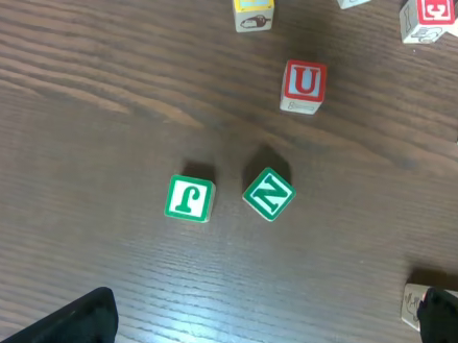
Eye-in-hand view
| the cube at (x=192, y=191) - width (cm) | 3.1 |
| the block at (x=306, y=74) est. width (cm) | 3.1 |
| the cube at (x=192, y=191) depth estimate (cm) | 24.3 |
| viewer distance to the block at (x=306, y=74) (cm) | 25.5 |
